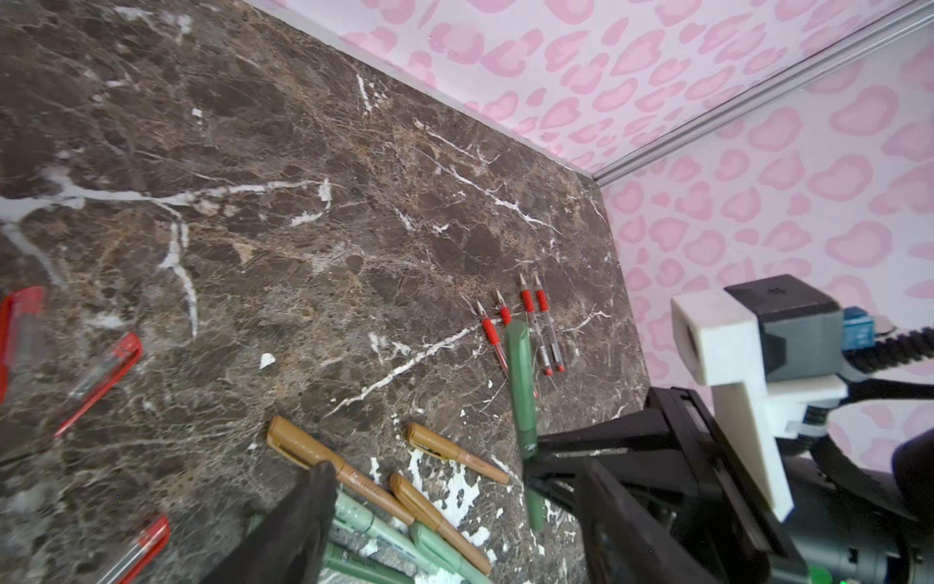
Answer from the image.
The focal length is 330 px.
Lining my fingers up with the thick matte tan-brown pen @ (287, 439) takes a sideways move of 11.1 cm to the left.
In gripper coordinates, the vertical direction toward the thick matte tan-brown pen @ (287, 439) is down.
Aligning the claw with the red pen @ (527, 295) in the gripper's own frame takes 9.8 cm to the right and 12.1 cm down.
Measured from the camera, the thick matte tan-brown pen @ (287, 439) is 21.5 cm away.
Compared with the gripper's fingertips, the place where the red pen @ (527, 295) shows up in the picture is higher.
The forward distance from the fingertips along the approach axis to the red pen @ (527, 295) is 34.0 cm.
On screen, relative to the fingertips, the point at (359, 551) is lower.
